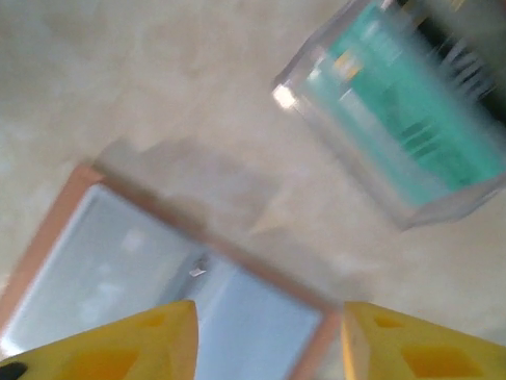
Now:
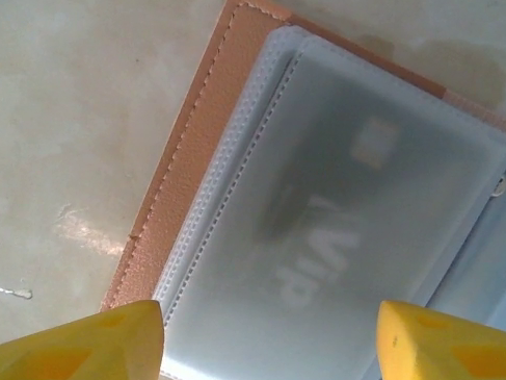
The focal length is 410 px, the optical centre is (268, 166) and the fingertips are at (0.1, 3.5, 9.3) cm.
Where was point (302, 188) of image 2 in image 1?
[96, 262]
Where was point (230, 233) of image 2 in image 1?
[58, 281]
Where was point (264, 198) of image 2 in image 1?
[76, 264]
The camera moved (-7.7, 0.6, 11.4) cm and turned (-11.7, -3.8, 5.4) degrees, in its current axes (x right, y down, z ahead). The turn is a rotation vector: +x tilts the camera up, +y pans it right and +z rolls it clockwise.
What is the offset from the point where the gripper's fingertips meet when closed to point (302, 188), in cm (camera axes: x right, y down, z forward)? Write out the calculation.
Same point in image 1: (96, 262)
Lens distortion: small
With the camera's turn undone = (96, 262) rotated by (11.7, 3.8, -5.4) degrees = (137, 189)
Disparity in x = 137 - 302 = -165 px
Pixels from centre = 137 - 268 = -131 px
Depth = (focal length * move right - pixels from centre * move ahead) / disparity = (410 * (-7.7) - (-131) * 11.4) / (-165) = (-3157 - (-1493.4)) / (-165) = -1663.6 / (-165) = 10.1 cm
Right of the camera = (x - centre x) * depth / focal length = (302 - 268) * 10.1 / 410 = 0.8 cm
Down from the camera = (y - centre y) * depth / focal length = (188 - 166) * 10.1 / 410 = 0.5 cm
Offset = (right, down, depth) - fingertips = (0.8, 0.5, 10.1) - (0.1, 3.5, 9.3) = (0.7, -3.0, 0.8) cm
Between the fingers? no
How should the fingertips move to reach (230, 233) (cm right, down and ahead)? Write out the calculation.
Same point in image 1: (58, 281)
Lens distortion: small
With the camera's turn undone = (58, 281) rotated by (11.7, 3.8, -5.4) degrees = (106, 209)
Disparity in x = 106 - 230 = -124 px
Pixels from centre = 106 - 268 = -162 px
Depth = (focal length * move right - pixels from centre * move ahead) / disparity = (410 * (-7.7) - (-162) * 11.4) / (-124) = (-3157 - (-1846.8)) / (-124) = -1310.2 / (-124) = 10.6 cm
Right of the camera = (x - centre x) * depth / focal length = (230 - 268) * 10.6 / 410 = -1.0 cm
Down from the camera = (y - centre y) * depth / focal length = (233 - 166) * 10.6 / 410 = 1.7 cm
Offset = (right, down, depth) - fingertips = (-1.0, 1.7, 10.6) - (0.1, 3.5, 9.3) = (-1.1, -1.8, 1.3) cm
Between the fingers? no
